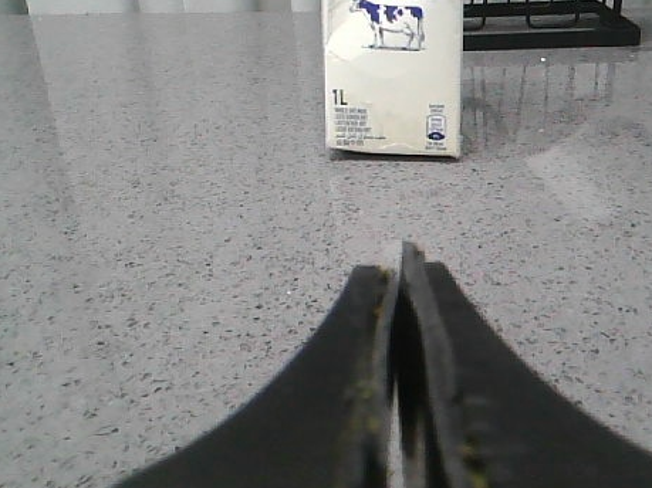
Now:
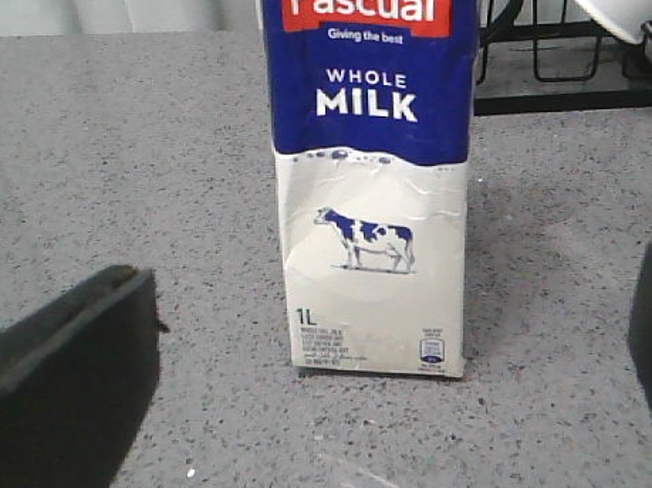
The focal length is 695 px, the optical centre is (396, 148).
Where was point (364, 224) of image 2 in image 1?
[387, 8]
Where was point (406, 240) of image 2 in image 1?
[418, 18]
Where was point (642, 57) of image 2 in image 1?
[618, 15]
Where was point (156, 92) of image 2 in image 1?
[207, 39]
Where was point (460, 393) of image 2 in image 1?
[457, 167]
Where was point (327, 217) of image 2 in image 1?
[359, 5]
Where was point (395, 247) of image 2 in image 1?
[410, 26]
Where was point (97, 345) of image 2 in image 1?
on the gripper
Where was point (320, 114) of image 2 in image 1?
out of view
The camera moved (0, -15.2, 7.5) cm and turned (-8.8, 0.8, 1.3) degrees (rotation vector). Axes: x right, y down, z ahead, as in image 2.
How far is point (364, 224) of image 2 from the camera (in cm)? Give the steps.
In image 1: (387, 8)
Lens distortion: small
With the camera's turn undone = (387, 8) rotated by (8.8, -0.8, -1.3) degrees = (372, -107)
Disparity in y = -107 − 224 = -331 px
Pixels from centre = -107 − 148 = -255 px
Depth = (focal length × move down − pixels from centre × move ahead) ÷ disparity = (695 × (-15.2) − (-255) × 7.5) ÷ (-331) = (-10564 − (-1912.5)) ÷ (-331) = -8651.5 ÷ (-331) = 26.1 cm
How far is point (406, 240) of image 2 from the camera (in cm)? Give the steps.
In image 1: (418, 18)
Lens distortion: small
With the camera's turn undone = (418, 18) rotated by (8.8, -0.8, -1.3) degrees = (405, -97)
Disparity in y = -97 − 240 = -337 px
Pixels from centre = -97 − 148 = -245 px
Depth = (focal length × move down − pixels from centre × move ahead) ÷ disparity = (695 × (-15.2) − (-245) × 7.5) ÷ (-337) = (-10564 − (-1837.5)) ÷ (-337) = -8726.5 ÷ (-337) = 25.9 cm
